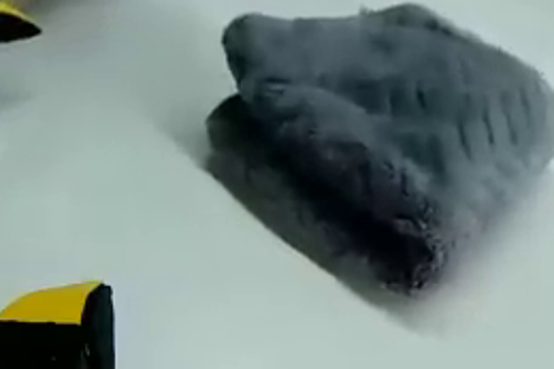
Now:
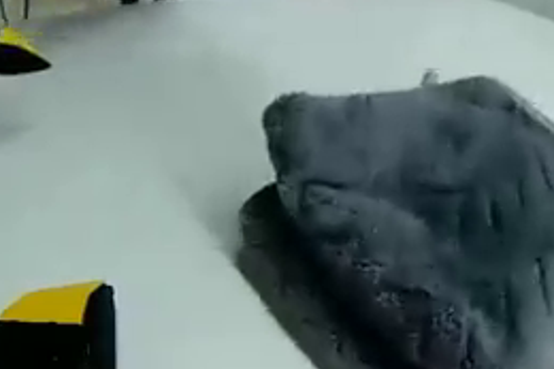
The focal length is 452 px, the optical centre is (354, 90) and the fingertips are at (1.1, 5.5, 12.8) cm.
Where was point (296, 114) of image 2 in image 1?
[250, 29]
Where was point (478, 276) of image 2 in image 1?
[406, 133]
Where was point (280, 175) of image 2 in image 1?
[239, 82]
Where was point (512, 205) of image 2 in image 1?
[435, 90]
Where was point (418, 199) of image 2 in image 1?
[356, 90]
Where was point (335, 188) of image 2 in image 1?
[286, 84]
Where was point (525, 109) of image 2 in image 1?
[446, 26]
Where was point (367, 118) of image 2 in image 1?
[311, 34]
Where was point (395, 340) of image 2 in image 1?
[341, 188]
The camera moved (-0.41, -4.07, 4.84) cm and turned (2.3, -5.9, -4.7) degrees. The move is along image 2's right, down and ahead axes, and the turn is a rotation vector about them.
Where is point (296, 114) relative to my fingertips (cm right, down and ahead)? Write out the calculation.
Match in image 1: (250, 29)
Lens distortion: small
With the camera's turn undone = (250, 29) rotated by (-2.3, 5.9, 4.7) degrees = (303, 42)
Parallax in y = 42 - 114 = -72 px
Pixels from centre = 42 - 90 = -48 px
Depth = (focal length · move down - pixels from centre · move ahead) / parallax = (452 · (-4.07) - (-48) · 4.84) / (-72) = (-1839.64 - (-232.32)) / (-72) = -1607.32 / (-72) = 22.3 cm
Right of the camera = (x - centre x) · depth / focal length = (296 - 354) · 22.3 / 452 = -2.9 cm
Down from the camera = (y - centre y) · depth / focal length = (114 - 90) · 22.3 / 452 = 1.2 cm
From the fingertips = (right, down, depth) - fingertips = (-2.9, 1.2, 22.3) - (1.1, 5.5, 12.8) = (-4.0, -4.3, 9.5) cm
Between the fingers? no
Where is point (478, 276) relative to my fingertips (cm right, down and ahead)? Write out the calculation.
Match in image 1: (406, 133)
Lens distortion: too large to triangulate
Estimated depth ≈ 16.5 cm
Right of the camera ≈ 4.9 cm
Down from the camera ≈ 7.4 cm
From the fingertips = (right, down, depth) - fingertips = (4.9, 7.4, 16.5) - (1.1, 5.5, 12.8) = (3.8, 1.9, 3.7) cm
Between the fingers? no
